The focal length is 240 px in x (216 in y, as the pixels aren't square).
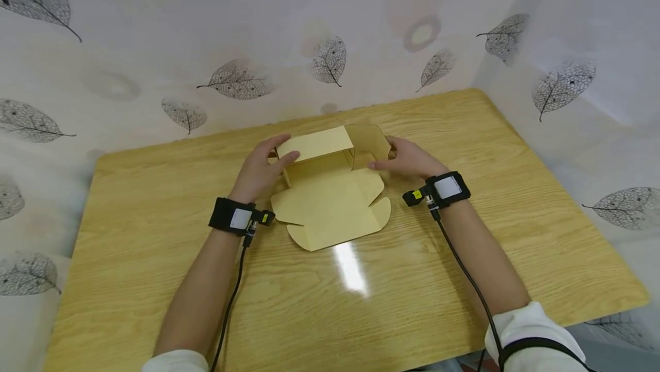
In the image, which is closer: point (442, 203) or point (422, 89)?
point (442, 203)

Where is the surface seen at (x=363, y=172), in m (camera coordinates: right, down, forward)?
(0.074, -0.034, 0.542)

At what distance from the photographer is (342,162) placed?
0.56 meters

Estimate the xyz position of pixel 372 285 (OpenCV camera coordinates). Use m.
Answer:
(0.074, 0.194, 0.431)

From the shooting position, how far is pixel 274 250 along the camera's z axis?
0.47 m

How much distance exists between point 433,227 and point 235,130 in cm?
52.3

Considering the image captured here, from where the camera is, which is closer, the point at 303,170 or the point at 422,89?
the point at 303,170

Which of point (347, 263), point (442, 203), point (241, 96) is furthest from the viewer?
point (241, 96)

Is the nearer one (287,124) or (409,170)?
(409,170)

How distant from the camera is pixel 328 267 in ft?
1.47

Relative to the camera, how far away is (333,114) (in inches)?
24.96

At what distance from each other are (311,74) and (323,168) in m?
0.22

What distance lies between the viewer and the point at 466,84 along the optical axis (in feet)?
2.07

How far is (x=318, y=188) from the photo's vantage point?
1.737ft

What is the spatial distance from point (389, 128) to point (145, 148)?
1.958 feet

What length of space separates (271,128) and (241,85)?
142 millimetres

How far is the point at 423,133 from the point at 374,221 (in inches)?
10.83

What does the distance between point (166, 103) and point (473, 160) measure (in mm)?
662

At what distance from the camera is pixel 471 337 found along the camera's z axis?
39.1cm

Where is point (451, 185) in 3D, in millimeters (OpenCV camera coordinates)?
(194, -2, 392)

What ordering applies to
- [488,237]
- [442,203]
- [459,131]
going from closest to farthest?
[488,237] → [442,203] → [459,131]

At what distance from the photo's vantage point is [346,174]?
0.54 m

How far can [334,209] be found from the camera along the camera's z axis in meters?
0.50
